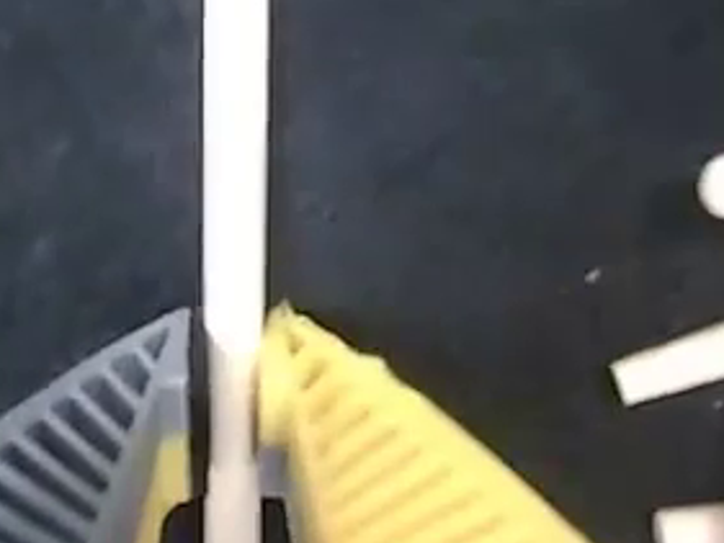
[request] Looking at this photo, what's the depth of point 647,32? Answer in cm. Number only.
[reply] 13.3
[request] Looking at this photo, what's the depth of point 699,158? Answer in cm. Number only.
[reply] 13.8
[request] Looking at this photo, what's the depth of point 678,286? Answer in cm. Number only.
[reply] 14.4
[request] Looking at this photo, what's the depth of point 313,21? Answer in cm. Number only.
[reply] 13.1
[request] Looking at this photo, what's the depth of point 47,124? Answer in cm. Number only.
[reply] 13.5
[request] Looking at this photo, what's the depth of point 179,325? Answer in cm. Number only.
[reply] 12.8
